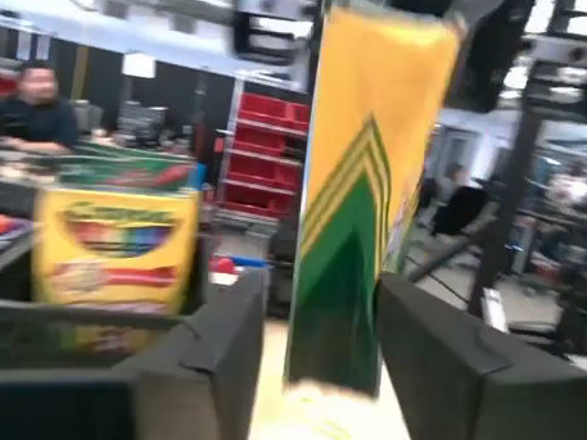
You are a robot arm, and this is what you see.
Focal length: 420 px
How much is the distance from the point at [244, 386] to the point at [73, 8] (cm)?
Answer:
approx. 504.1 centimeters
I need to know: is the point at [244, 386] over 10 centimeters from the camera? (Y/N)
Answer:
N
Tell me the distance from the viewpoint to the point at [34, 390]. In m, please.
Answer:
approx. 0.034 meters
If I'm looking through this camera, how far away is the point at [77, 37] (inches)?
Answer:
approx. 161.8 inches
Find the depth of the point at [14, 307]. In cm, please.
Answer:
approx. 17.0 centimeters
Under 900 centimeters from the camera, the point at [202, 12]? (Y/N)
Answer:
Y
